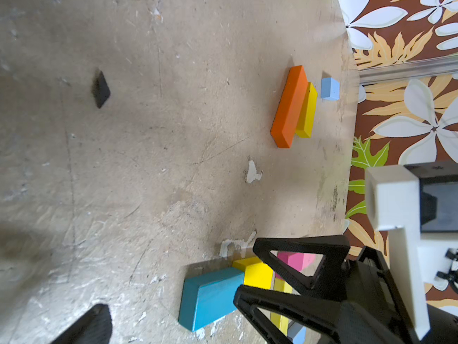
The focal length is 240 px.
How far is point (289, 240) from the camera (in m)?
0.208
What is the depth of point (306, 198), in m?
0.378
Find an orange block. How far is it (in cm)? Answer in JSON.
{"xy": [284, 127], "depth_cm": 25.0}
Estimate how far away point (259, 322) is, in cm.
16.0
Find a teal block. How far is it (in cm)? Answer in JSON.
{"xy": [208, 290], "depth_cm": 16.9}
